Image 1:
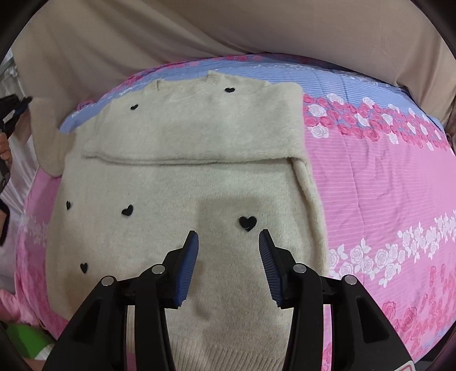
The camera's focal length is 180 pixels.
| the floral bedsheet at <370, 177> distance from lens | 21 centimeters |
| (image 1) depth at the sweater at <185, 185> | 23 centimeters |
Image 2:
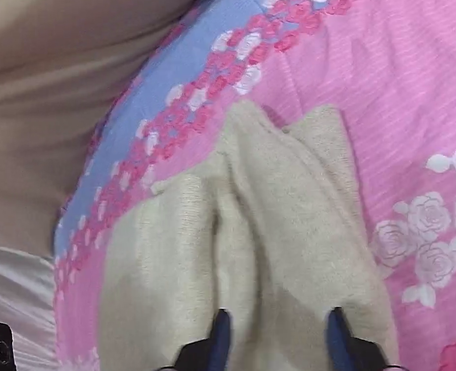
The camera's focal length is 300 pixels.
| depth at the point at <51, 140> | 70 centimeters |
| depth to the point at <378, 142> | 18 centimeters |
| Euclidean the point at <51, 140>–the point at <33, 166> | 11 centimeters |
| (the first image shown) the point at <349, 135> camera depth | 24 centimeters |
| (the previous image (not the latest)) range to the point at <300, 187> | 21 centimeters |
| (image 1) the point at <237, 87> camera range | 30 centimeters |
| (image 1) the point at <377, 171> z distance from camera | 21 centimeters |
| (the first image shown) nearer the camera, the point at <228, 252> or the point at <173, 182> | the point at <228, 252> |
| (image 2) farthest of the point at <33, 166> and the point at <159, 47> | the point at <33, 166> |
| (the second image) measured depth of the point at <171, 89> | 43 centimeters |
